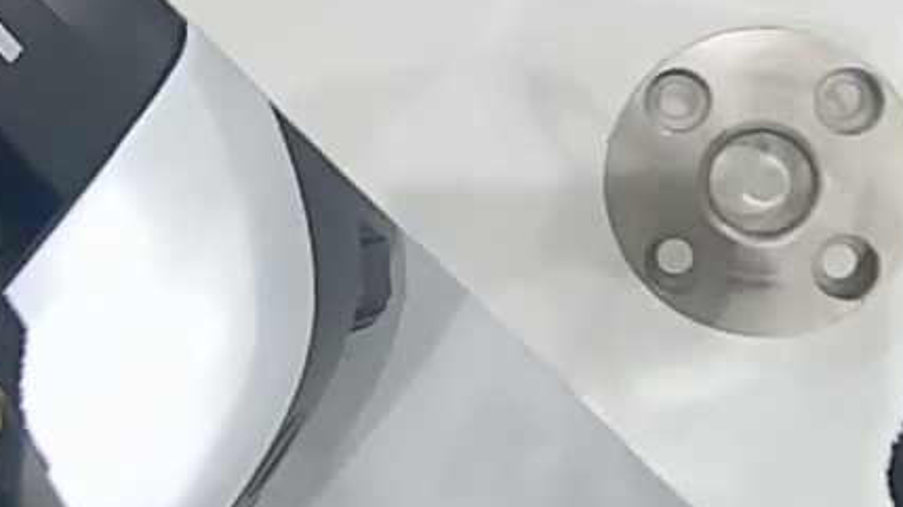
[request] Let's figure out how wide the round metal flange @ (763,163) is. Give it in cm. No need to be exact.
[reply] 6
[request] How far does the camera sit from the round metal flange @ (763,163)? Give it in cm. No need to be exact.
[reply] 19
